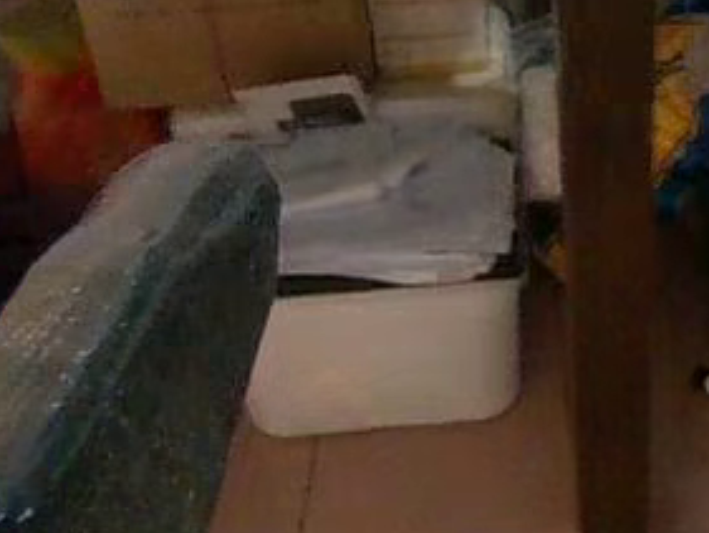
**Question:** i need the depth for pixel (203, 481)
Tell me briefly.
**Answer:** By my estimate, pixel (203, 481) is 0.087 metres from the camera.

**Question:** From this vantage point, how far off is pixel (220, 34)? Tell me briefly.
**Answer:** The depth of pixel (220, 34) is 1.130 metres.

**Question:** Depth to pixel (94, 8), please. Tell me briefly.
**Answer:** The z-distance from the camera to pixel (94, 8) is 1.125 metres.

